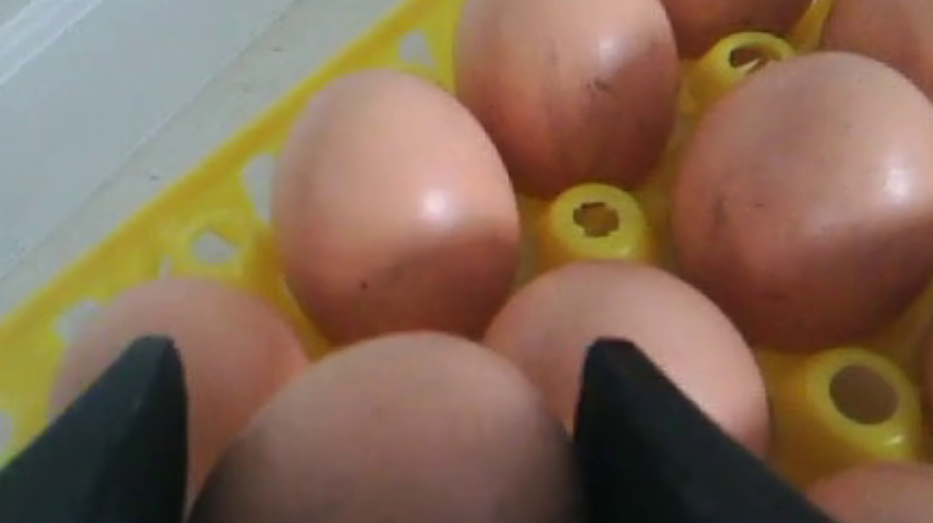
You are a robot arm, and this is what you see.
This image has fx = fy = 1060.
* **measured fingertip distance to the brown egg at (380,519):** 2.9cm
